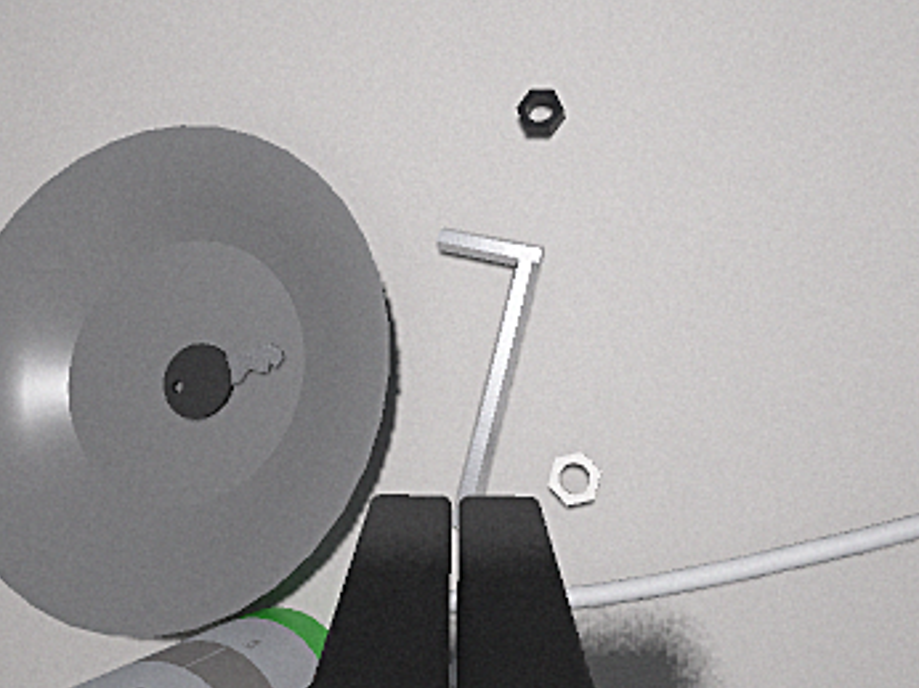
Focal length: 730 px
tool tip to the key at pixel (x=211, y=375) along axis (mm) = 138
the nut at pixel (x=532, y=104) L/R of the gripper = right
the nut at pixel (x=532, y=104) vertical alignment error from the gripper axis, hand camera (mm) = up by 42
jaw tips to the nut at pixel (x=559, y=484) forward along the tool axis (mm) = 99
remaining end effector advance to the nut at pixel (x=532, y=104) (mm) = 163
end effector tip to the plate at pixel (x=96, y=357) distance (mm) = 201
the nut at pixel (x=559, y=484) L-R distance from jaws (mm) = right by 28
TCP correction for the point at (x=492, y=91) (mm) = right by 11; up by 45
